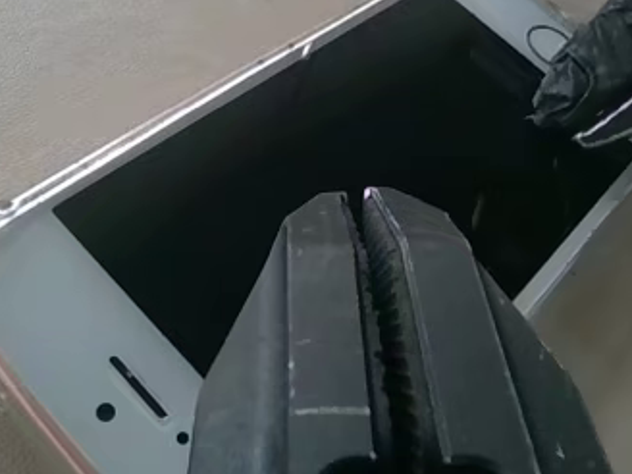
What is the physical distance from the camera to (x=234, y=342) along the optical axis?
74mm

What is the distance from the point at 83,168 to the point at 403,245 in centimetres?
6.2

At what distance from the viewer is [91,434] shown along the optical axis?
0.093m

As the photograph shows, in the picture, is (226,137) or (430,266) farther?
(226,137)

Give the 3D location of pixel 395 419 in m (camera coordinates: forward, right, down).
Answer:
(0.063, 0.006, 0.014)

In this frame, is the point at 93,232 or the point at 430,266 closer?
the point at 430,266

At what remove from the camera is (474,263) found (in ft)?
0.244

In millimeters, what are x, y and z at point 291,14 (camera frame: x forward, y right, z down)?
(146, -5, -44)

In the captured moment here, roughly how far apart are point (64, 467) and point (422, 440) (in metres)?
0.054

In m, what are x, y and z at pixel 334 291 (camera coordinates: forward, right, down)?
(0.074, 0.002, 0.005)

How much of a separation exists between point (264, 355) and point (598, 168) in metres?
0.094

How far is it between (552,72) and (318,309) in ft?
0.283

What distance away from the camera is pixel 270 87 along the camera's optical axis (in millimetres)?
131

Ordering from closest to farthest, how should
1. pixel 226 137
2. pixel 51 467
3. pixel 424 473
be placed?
pixel 424 473 < pixel 51 467 < pixel 226 137

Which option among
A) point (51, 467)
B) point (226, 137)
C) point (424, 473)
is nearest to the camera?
point (424, 473)

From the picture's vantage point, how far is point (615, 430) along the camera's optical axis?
0.119 meters

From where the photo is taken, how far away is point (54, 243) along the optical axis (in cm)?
10.7

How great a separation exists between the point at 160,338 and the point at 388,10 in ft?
0.264

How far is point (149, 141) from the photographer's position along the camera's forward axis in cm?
12.1

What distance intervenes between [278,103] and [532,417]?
81 millimetres

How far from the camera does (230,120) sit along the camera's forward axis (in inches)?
4.95

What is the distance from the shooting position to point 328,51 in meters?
0.139

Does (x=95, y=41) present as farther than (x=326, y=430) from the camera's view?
Yes
